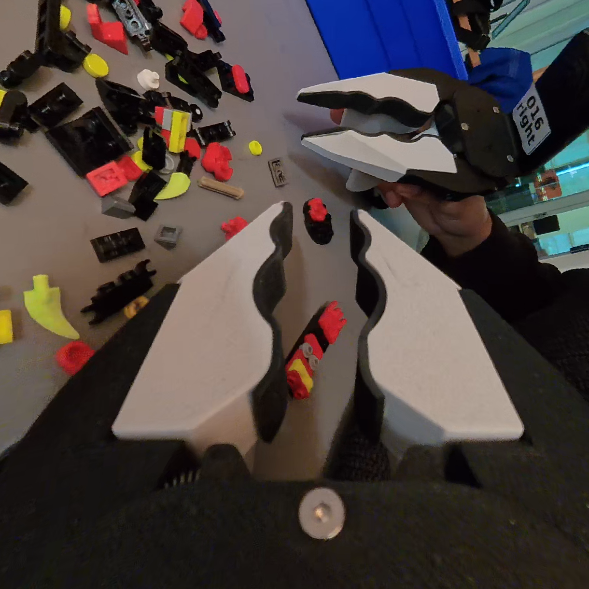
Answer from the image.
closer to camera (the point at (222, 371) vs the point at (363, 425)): the point at (222, 371)
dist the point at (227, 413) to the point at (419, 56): 0.355 m
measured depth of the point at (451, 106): 0.249 m
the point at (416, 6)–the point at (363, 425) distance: 0.323 m
